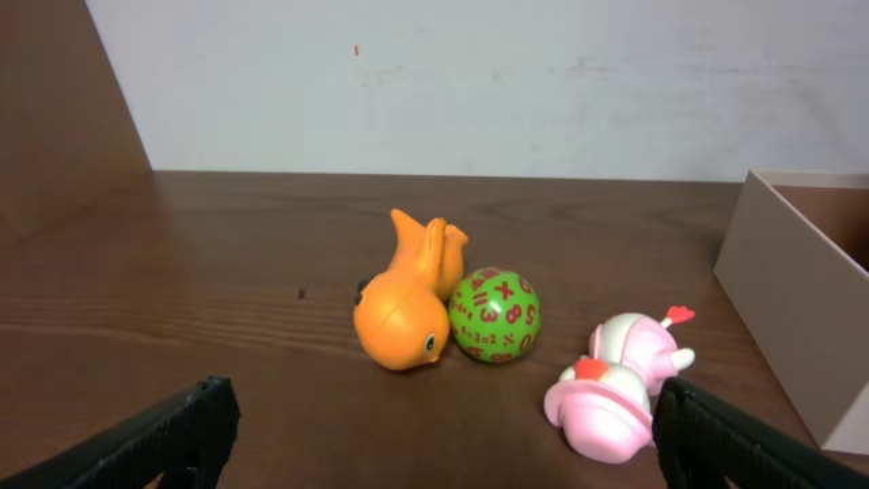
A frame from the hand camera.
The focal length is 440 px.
The width across the green ball located at [493, 303] works out to 6 cm.
From the camera's viewpoint, the closer of the pink-and-white toy located at [595, 402] and the green ball located at [493, 303] is the pink-and-white toy.
The distance between the lens and the orange toy located at [399, 314] is 29 cm.
